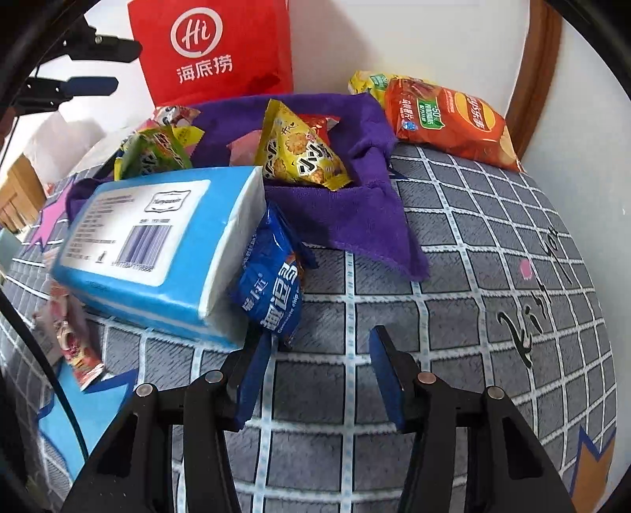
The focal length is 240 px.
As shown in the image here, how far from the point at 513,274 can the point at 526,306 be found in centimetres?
2.8

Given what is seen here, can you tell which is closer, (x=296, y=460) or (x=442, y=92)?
(x=296, y=460)

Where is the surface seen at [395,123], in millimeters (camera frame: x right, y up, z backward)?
(82, 157, -220)

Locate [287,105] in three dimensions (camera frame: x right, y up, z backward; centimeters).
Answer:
(-4.1, 20.6, -25.5)

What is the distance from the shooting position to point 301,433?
0.102 metres

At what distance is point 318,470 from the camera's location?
0.089 m

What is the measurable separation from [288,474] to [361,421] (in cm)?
4.7

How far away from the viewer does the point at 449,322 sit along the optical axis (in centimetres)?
13.0

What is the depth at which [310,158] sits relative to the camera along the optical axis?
5.79 inches

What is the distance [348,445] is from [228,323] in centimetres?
8.5

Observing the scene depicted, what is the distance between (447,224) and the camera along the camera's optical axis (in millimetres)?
173

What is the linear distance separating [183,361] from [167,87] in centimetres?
39.6

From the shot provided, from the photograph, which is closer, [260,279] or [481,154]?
[260,279]

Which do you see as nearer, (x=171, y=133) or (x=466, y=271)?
(x=466, y=271)

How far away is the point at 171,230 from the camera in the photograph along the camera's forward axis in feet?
0.315

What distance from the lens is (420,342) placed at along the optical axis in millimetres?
126

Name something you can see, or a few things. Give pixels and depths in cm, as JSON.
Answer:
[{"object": "checked mat", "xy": [454, 316], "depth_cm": 13.2}, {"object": "tissue pack", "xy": [158, 245], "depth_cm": 9.3}, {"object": "blue packet", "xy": [272, 288], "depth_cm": 10.5}]

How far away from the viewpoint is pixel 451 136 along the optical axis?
0.218 meters
